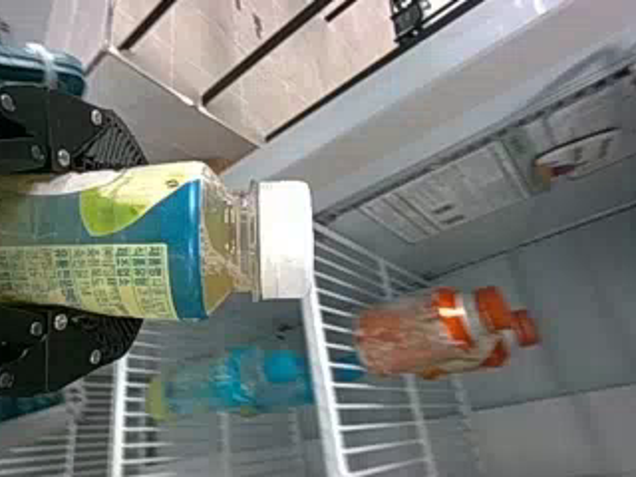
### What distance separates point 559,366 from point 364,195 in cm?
35.5

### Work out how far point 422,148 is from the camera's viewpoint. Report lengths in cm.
37.2

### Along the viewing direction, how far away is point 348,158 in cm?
36.9

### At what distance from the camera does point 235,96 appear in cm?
144.6

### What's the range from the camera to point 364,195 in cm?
42.4

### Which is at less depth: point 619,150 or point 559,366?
point 619,150

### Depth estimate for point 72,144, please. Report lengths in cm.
13.3

